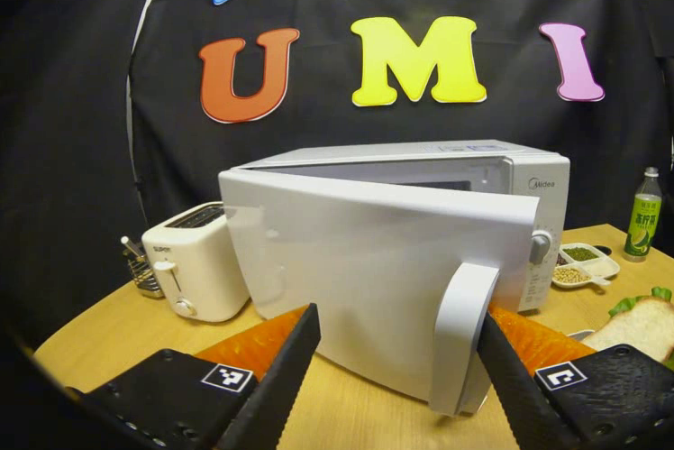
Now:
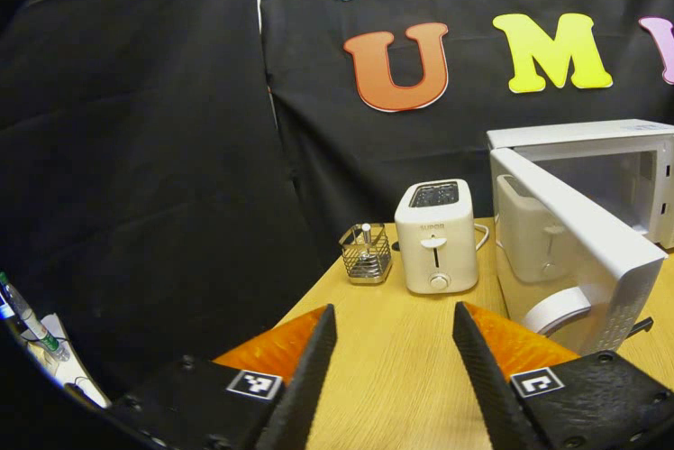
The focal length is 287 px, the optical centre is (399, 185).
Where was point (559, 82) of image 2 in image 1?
[414, 95]
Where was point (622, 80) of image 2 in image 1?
[501, 94]
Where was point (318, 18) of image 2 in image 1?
[188, 23]
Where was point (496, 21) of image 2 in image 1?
[355, 25]
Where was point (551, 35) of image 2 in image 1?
[417, 41]
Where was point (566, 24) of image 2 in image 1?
[439, 29]
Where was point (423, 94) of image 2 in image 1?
[258, 105]
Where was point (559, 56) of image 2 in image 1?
[420, 64]
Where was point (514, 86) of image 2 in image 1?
[358, 98]
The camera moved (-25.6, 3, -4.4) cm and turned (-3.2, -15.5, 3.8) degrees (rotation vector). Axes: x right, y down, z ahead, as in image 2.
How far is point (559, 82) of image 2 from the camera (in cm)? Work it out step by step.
In image 1: (414, 95)
Lens distortion: too large to triangulate
Depth ≈ 68.9 cm
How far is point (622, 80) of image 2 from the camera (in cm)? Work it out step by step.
In image 1: (501, 94)
Lens distortion: too large to triangulate
Depth ≈ 62.6 cm
